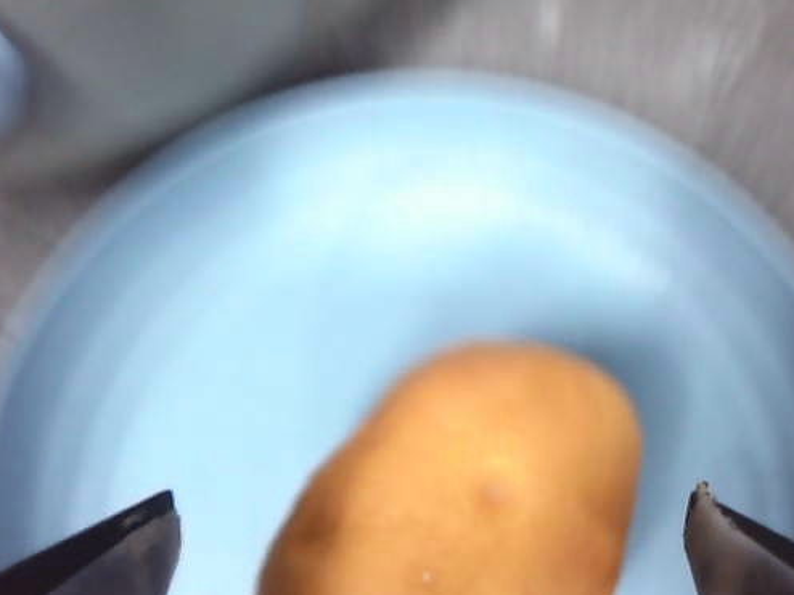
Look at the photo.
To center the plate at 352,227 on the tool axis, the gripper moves 2.1cm to the left and 4.0cm up.
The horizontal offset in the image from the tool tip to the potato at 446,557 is 0.2cm to the right.
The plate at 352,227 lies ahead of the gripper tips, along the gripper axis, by 7.2cm.
